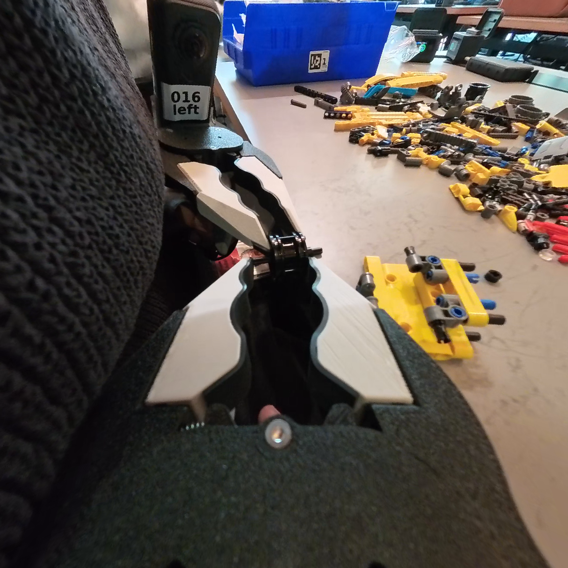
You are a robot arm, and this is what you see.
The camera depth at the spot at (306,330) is fourteen centimetres.
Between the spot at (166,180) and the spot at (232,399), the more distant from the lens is the spot at (166,180).
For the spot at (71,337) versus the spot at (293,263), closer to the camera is the spot at (71,337).
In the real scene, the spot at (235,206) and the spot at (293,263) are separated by five centimetres, point to point.
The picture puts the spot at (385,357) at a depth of seven centimetres.
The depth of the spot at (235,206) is sixteen centimetres.
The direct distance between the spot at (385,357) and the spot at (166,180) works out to eighteen centimetres.
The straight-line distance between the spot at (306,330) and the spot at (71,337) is ten centimetres.
